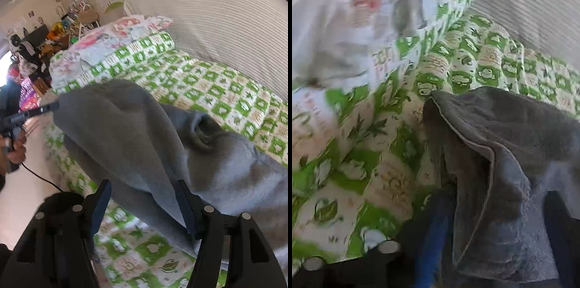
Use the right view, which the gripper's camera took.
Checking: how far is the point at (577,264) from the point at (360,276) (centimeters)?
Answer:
About 6.5 cm, straight-line.
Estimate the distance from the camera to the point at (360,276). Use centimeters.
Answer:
7.1 cm or so.
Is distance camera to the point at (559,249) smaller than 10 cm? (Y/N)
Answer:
Y
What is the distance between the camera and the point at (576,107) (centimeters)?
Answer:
Approximately 38.8 cm.
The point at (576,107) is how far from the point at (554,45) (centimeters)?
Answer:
Somewhere around 19.8 cm.
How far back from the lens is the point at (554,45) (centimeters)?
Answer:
About 50.6 cm from the camera.
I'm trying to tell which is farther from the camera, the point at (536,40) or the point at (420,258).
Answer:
The point at (536,40) is further.
